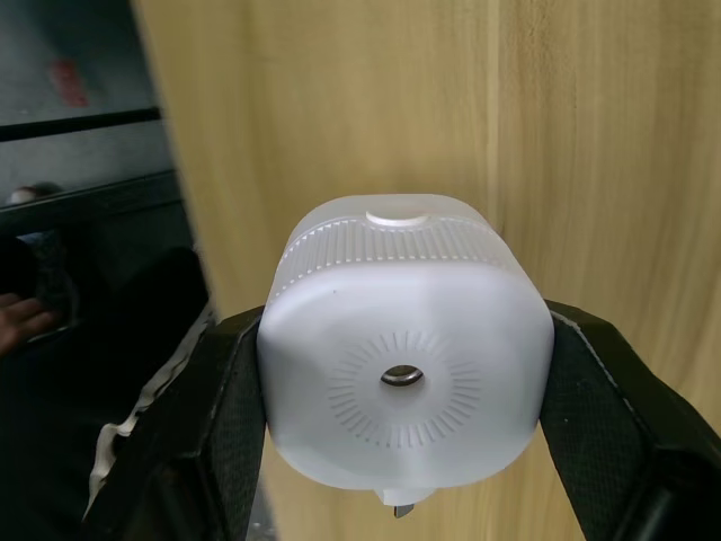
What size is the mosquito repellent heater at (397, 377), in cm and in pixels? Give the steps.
Physical span ≈ 6.7 cm
Edge pixels: (372, 489), (439, 196)
Span in the image = √((439 − 372)² + (489 − 196)²) = 301 px
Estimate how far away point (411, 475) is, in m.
0.094
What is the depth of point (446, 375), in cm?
8.4
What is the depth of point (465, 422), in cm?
8.9
